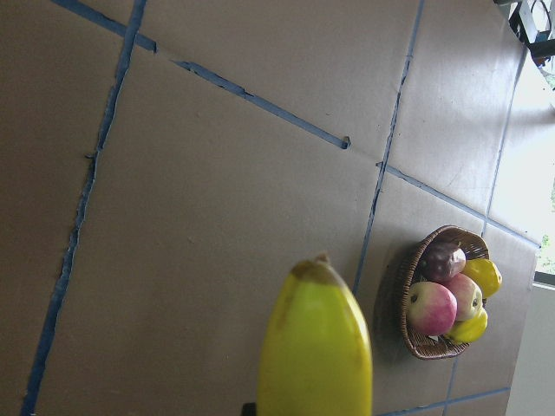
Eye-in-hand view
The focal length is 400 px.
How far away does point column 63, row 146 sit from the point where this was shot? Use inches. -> 12.7 inches.
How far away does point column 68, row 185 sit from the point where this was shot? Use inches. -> 12.9 inches.
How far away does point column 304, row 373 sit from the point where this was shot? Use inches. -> 5.5 inches.
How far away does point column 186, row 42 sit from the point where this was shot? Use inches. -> 14.9 inches.
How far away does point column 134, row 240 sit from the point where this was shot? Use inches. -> 14.5 inches.
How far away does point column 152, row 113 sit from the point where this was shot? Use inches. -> 14.4 inches.
